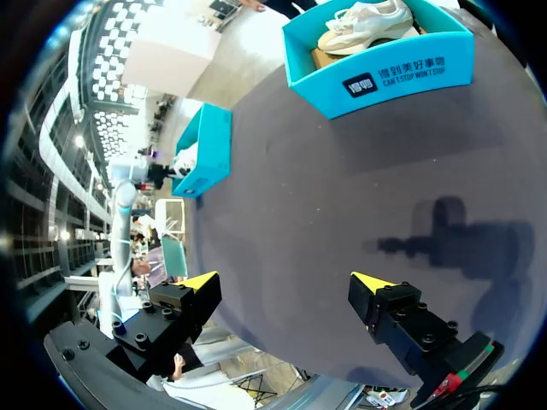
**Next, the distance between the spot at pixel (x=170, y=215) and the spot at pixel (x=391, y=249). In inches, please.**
188.3

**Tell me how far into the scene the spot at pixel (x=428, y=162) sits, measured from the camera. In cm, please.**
23.1

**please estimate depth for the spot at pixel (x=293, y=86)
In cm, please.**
25.8

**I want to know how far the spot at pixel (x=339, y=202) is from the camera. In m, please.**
0.349

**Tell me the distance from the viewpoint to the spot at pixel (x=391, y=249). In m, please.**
0.275

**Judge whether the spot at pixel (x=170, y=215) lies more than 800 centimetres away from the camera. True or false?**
False

